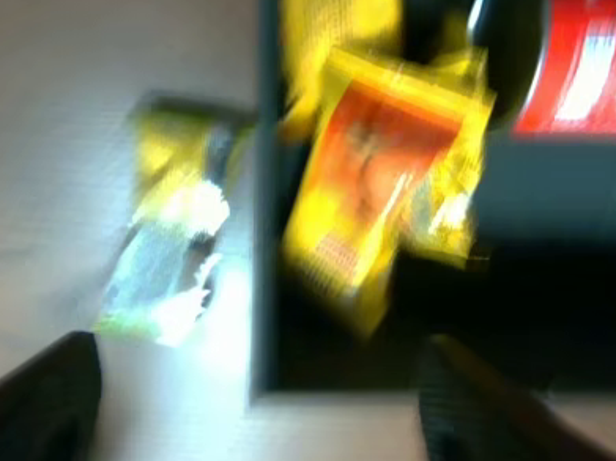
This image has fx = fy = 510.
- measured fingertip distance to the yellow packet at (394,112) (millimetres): 128
